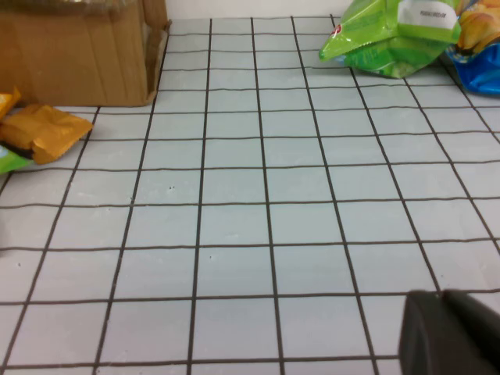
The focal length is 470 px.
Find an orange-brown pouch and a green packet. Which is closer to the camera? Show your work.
Orange-brown pouch: pixel (43, 129), depth ≈ 36.8 cm
Green packet: pixel (391, 35), depth ≈ 44.1 cm
Depths: 36.8 < 44.1
Closer: orange-brown pouch
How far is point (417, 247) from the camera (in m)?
0.326
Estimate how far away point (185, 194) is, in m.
0.357
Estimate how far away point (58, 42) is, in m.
0.382
